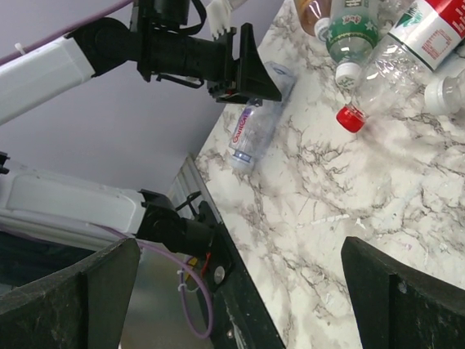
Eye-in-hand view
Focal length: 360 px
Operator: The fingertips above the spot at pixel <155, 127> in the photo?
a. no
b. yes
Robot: a
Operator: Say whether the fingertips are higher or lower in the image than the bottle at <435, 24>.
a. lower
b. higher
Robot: a
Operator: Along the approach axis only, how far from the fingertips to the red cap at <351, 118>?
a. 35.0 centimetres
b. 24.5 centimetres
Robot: b
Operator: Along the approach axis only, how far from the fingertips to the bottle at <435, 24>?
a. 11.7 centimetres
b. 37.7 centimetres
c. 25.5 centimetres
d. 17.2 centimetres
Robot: c
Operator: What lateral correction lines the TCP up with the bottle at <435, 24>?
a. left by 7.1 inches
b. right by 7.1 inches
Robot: b
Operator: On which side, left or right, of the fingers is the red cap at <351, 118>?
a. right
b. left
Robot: a
